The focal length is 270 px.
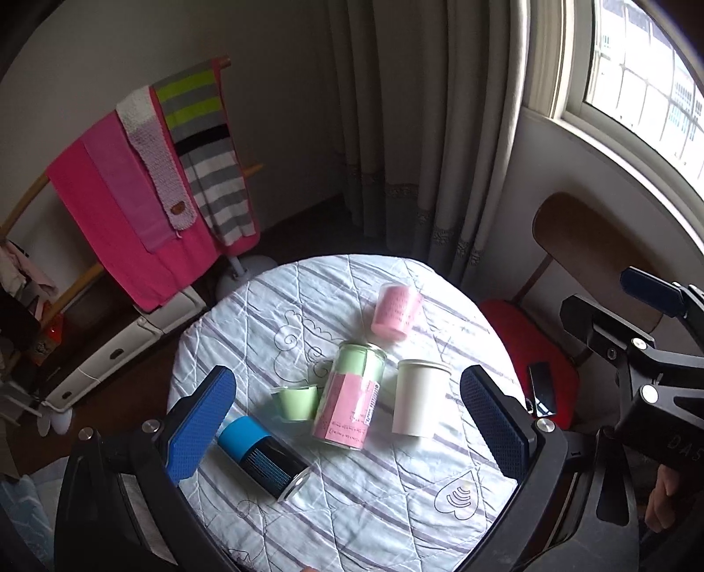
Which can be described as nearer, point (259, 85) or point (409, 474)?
point (409, 474)

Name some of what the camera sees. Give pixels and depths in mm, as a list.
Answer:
- round table (379, 519): 253 mm
- white paper cup (420, 405): 293 mm
- small green cup (296, 401): 316 mm
- red seat (541, 355): 616 mm
- dark phone (540, 390): 558 mm
- pink cup (396, 310): 375 mm

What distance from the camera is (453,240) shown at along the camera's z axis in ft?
3.002

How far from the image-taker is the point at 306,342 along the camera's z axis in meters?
0.420

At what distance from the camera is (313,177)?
1.455 meters

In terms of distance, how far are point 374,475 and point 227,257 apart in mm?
1189

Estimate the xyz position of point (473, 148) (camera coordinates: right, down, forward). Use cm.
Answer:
(35.4, -39.3, 62.0)

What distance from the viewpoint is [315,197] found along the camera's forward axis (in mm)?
1561

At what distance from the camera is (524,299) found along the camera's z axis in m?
0.790

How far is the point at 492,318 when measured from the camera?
0.705 m

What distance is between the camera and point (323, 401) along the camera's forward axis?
0.317 metres

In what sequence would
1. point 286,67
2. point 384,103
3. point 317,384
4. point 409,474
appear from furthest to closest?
point 286,67, point 384,103, point 317,384, point 409,474

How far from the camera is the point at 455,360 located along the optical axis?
0.373 m

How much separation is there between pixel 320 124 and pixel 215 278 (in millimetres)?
990

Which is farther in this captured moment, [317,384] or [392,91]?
[392,91]

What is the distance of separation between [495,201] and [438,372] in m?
0.606

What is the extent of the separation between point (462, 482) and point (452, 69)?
0.851 metres

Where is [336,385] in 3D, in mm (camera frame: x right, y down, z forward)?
(-12, 116, 317)
